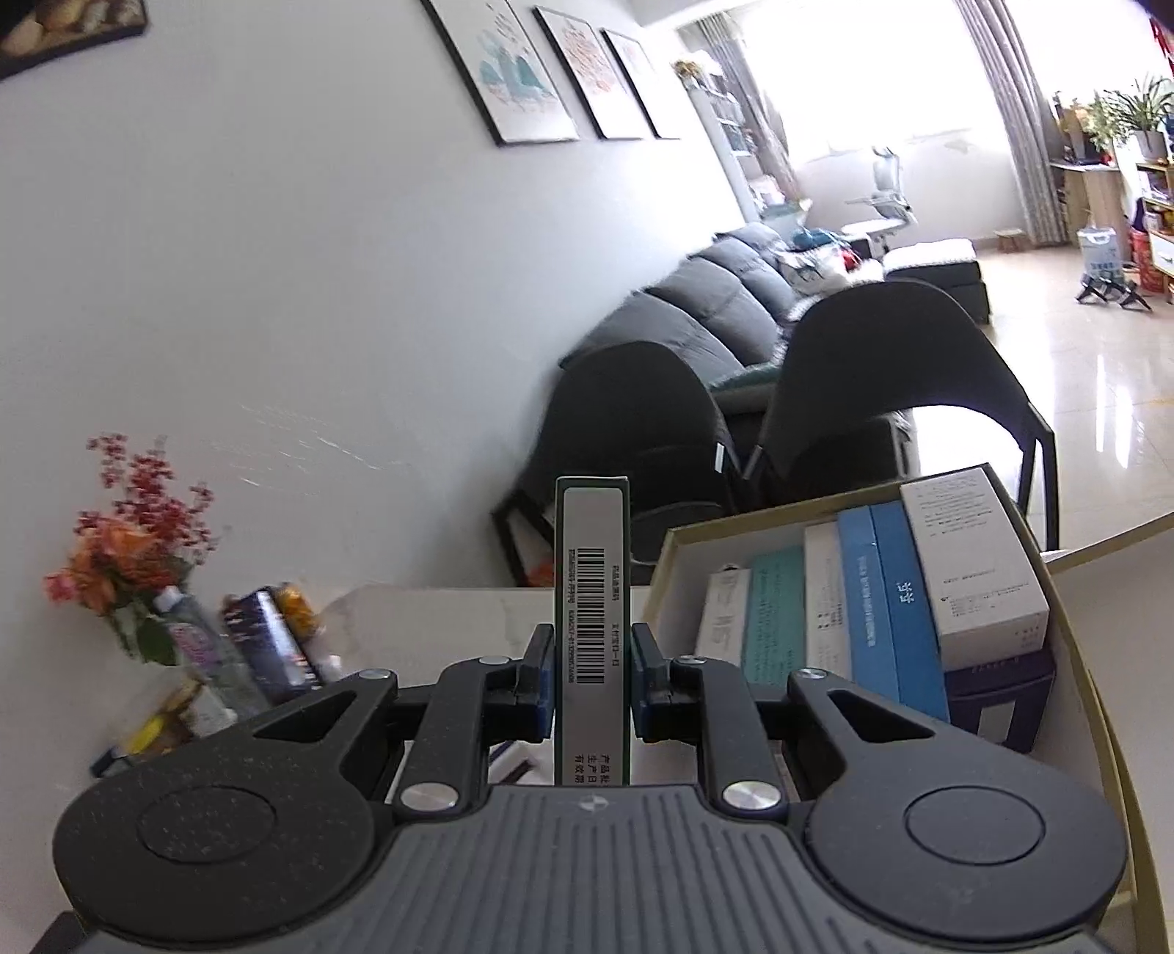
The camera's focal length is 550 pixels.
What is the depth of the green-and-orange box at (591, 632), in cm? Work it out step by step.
True size ≈ 1.6 cm
Endpoints: (557, 632), (626, 632)
Apparent size = 626 - 557 = 69 px
Distance from the camera = focal length × true size / apparent size = 550 × 1.6 / 69 = 12.8 cm
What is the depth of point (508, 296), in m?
1.29
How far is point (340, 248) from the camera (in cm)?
90.0
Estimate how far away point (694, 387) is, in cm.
107.0
